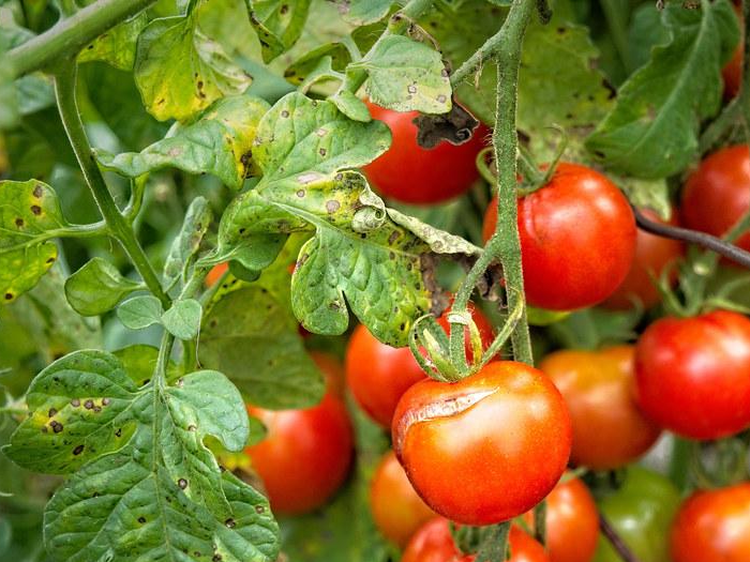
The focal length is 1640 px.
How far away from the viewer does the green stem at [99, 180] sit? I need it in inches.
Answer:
20.4 in.
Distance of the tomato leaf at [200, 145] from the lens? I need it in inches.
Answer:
20.1 in.
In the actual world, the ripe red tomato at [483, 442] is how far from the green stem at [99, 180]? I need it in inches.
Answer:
5.9 in.
